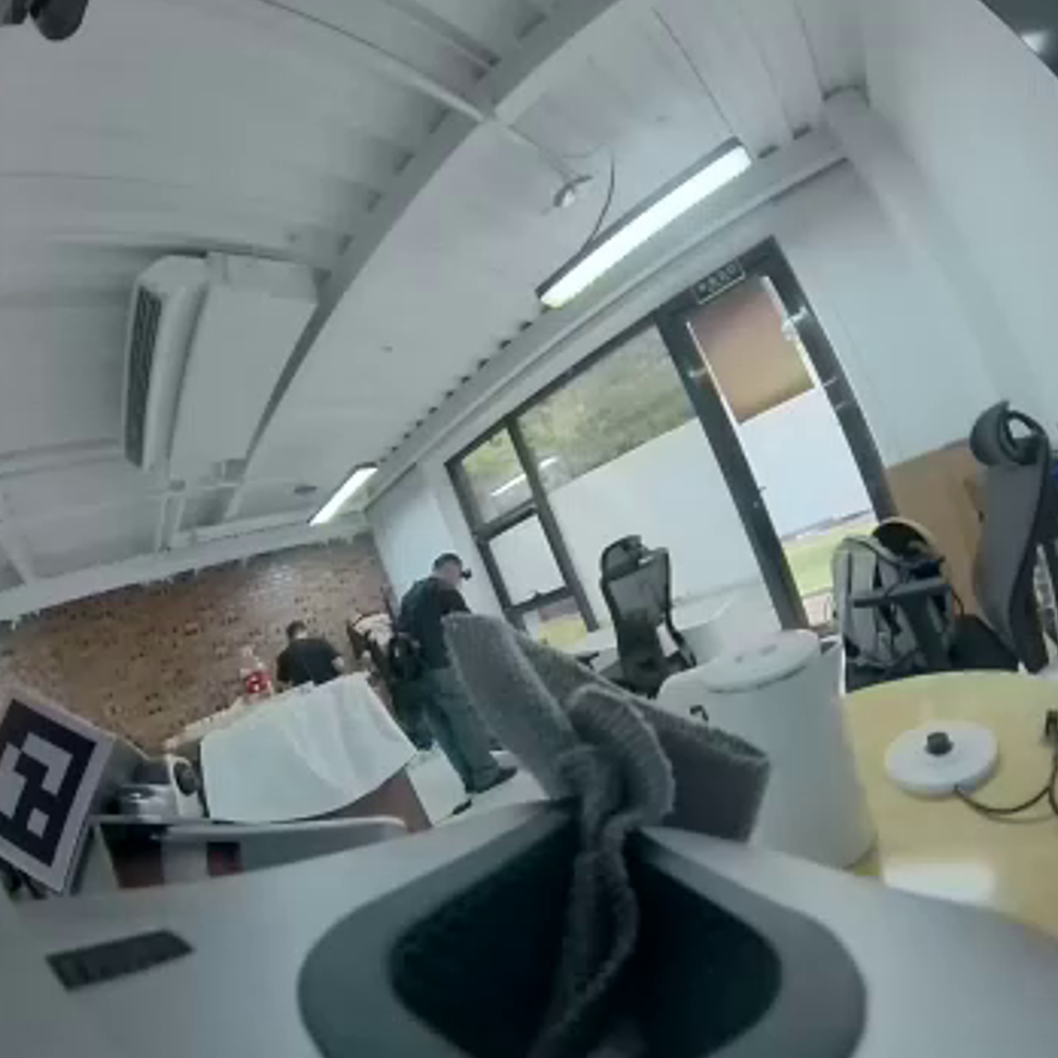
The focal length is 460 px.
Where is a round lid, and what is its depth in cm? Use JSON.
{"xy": [779, 658], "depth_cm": 41.6}
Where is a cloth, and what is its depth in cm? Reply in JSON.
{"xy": [630, 764], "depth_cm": 9.8}
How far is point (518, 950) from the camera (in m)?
0.078
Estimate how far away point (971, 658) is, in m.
1.022
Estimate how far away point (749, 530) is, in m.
2.933
